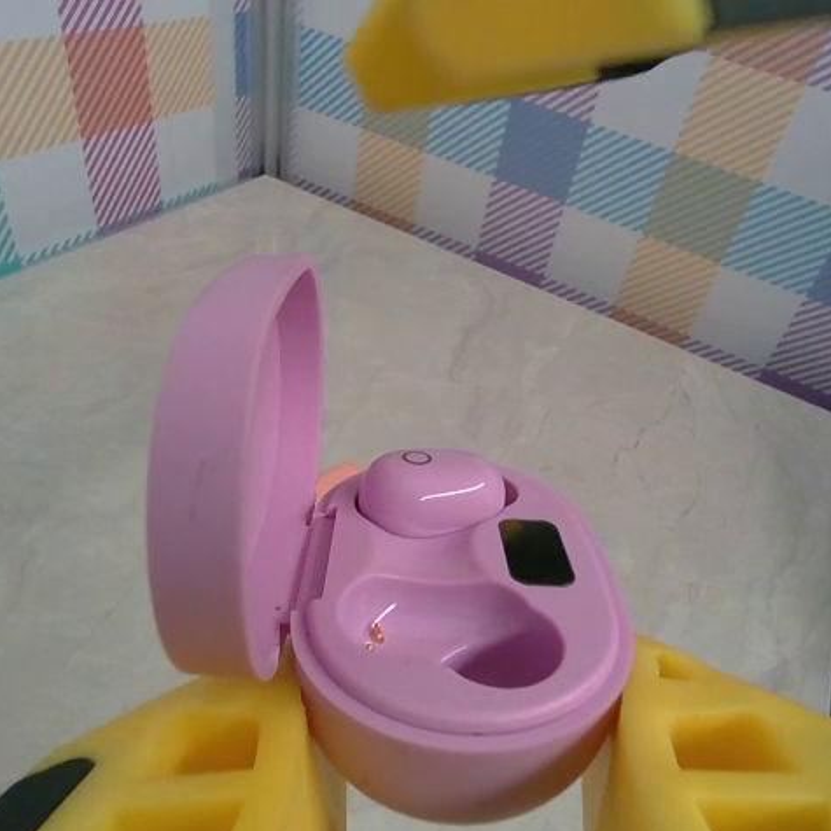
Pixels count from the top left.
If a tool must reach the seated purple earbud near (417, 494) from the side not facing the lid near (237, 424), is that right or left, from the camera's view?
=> Right.
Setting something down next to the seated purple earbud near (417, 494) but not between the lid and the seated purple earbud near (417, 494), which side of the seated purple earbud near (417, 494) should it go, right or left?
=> Right.
